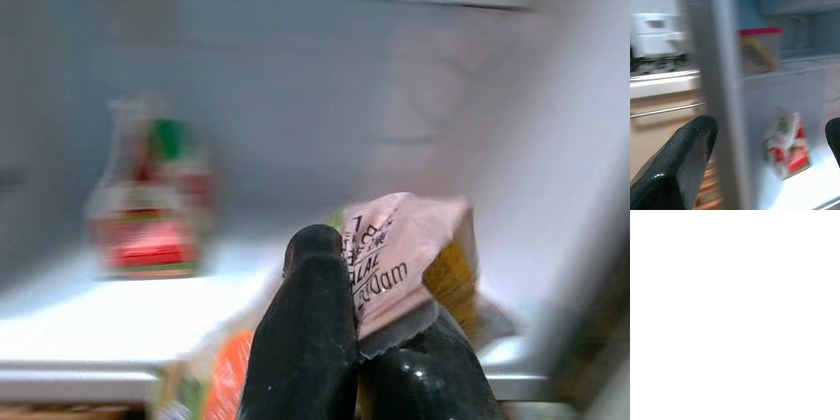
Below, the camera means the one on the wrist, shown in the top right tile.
| camera range to the carton located at x=788, y=147 | 32cm |
| object width the carton located at x=788, y=147 | 8cm |
